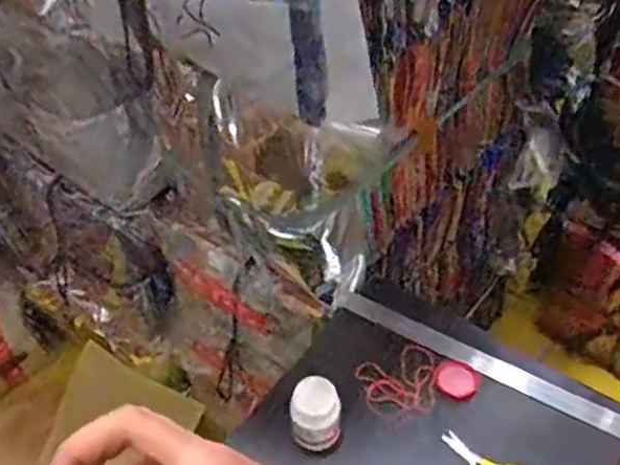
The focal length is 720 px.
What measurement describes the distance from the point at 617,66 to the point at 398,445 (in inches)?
30.70

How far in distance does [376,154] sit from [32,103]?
0.62 meters

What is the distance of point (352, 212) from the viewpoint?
101.5 centimetres

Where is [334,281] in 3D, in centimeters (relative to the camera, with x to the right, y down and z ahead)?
(3.5, 7.0, 102.3)

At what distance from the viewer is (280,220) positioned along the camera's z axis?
0.95 meters

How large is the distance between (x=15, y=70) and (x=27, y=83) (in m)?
0.03

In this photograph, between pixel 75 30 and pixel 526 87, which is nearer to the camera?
pixel 75 30

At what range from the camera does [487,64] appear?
45.11 inches

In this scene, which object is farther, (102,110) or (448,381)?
(102,110)

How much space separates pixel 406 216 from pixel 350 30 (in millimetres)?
482

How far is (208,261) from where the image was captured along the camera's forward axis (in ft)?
3.77

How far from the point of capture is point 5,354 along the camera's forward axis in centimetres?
171.4

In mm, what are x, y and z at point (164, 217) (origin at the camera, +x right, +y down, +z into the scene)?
(-238, -25, 1173)

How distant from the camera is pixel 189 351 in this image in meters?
1.39

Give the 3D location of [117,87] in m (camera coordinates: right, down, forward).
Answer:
(-0.280, -0.211, 1.041)

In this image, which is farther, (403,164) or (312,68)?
(403,164)

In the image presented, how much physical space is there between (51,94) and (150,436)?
0.87 m

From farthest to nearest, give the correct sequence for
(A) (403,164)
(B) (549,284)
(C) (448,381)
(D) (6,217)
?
(B) (549,284)
(D) (6,217)
(A) (403,164)
(C) (448,381)

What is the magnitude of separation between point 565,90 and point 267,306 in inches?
31.51

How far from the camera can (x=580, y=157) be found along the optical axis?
141.5 centimetres

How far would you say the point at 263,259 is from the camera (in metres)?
1.02

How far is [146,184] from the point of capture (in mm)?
1162

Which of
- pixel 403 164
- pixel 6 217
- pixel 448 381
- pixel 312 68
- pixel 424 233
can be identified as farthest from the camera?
pixel 6 217
